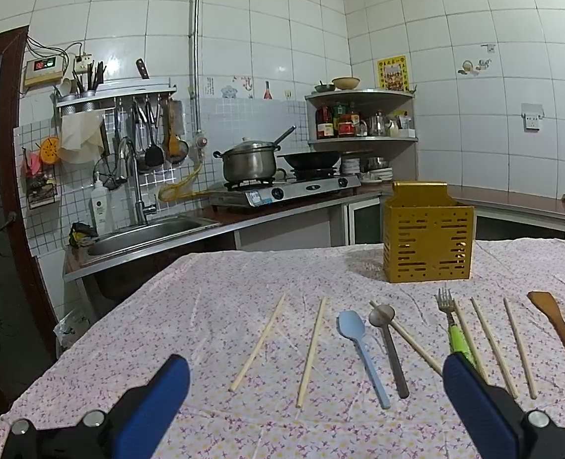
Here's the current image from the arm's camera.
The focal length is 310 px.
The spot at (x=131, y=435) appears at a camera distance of 2.4 inches.
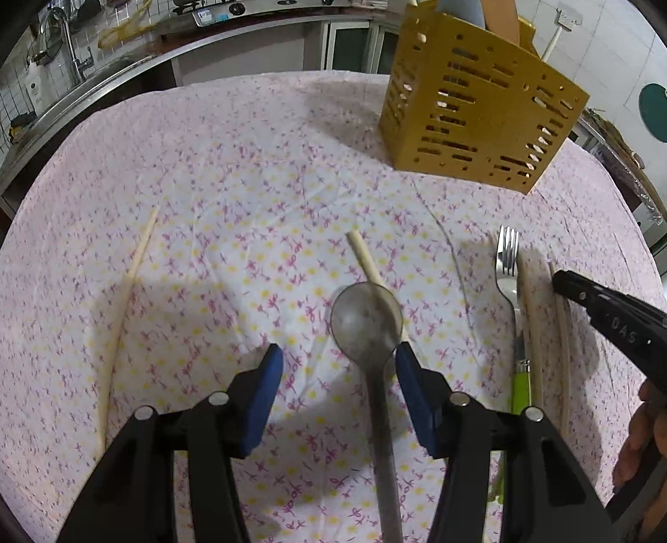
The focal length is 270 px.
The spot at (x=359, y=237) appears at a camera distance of 6.2 inches.
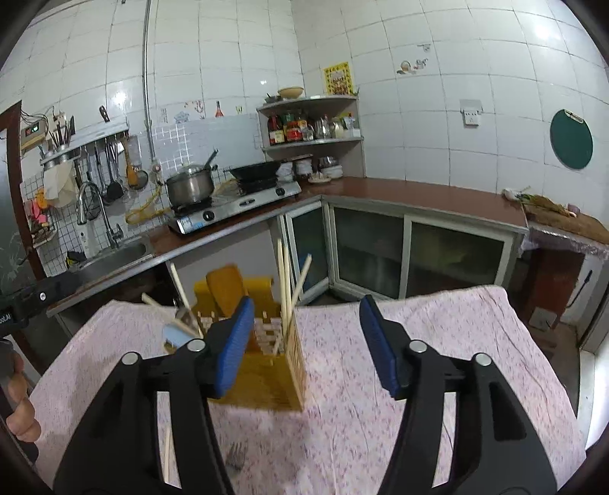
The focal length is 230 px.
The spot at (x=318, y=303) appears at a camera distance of 61.1 inches.
